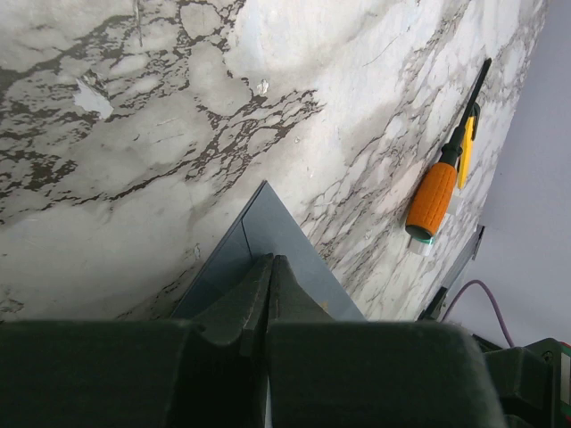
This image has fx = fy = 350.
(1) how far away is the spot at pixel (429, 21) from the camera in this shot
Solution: It's 20.0 cm away.
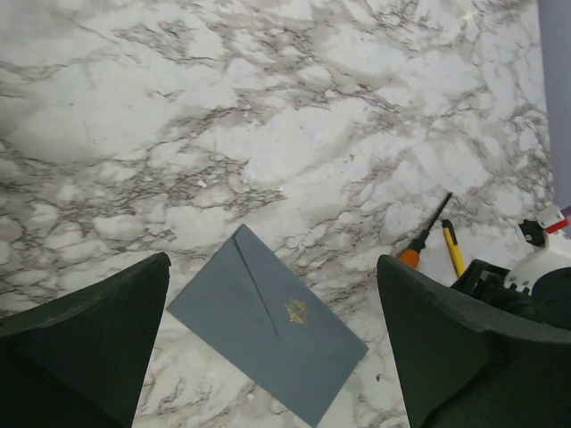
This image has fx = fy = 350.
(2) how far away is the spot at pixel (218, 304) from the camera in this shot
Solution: It's 34.5 cm away.
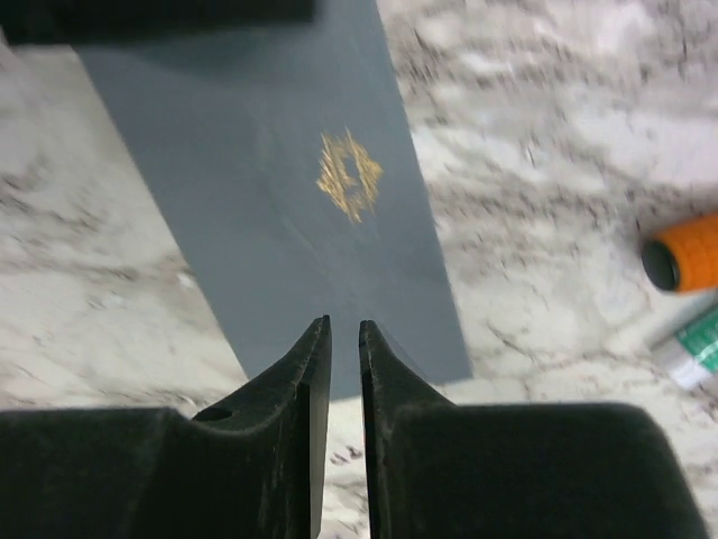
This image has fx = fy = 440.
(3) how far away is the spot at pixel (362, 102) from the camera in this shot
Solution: It's 16.3 cm away.
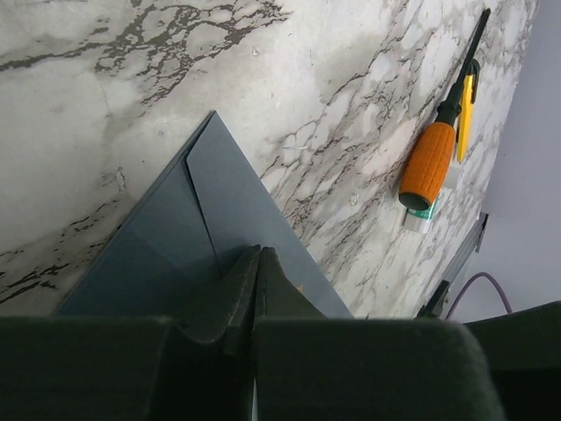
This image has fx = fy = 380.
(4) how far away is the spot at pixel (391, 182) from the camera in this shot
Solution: It's 26.0 cm away.
